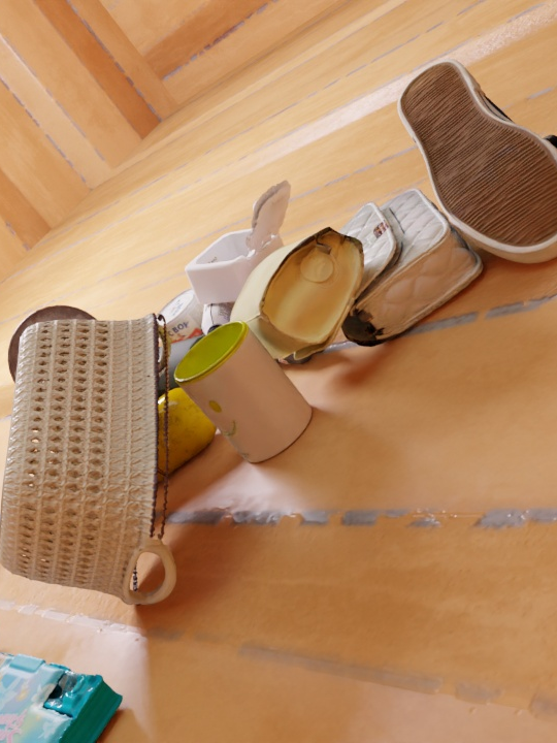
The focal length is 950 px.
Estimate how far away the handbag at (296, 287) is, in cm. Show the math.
Endpoints: (356, 239), (263, 346)
Actual size: about 13.1 cm
Apparent size = sqrt((356 - 263)^2 + (346 - 239)^2) = 142 px
Distance = focal length * actual size / apparent size = 950 * 13.1 / 142 = 87.6 cm
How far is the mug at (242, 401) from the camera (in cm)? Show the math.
Endpoints: (200, 339), (287, 448)
Actual size: about 12.8 cm
Apparent size = sqrt((287 - 200)^2 + (448 - 339)^2) = 139 px
Distance = focal length * actual size / apparent size = 950 * 12.8 / 139 = 87.5 cm
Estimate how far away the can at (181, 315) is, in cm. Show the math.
Endpoints: (182, 291), (199, 336)
Actual size: about 6.5 cm
Apparent size = sqrt((199 - 182)^2 + (336 - 291)^2) = 48 px
Distance = focal length * actual size / apparent size = 950 * 6.5 / 48 = 128.6 cm
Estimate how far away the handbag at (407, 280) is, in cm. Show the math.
Endpoints: (343, 332), (458, 232)
Actual size: about 15.0 cm
Apparent size = sqrt((458 - 343)^2 + (332 - 232)^2) = 152 px
Distance = focal length * actual size / apparent size = 950 * 15.0 / 152 = 93.8 cm
